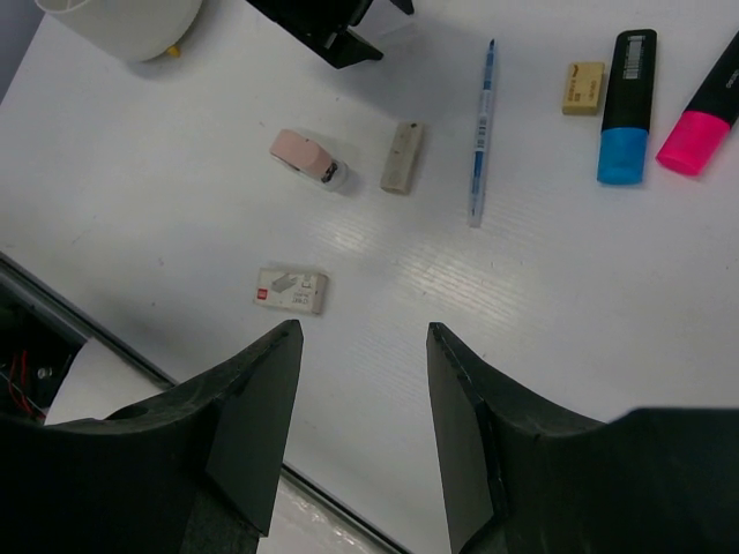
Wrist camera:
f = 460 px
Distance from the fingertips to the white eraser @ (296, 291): 0.206 m.
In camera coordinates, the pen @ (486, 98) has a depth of 0.328 m.
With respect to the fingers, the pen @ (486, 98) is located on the right.
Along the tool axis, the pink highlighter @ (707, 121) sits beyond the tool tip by 0.159 m.
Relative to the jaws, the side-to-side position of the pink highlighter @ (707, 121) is 0.198 m right.
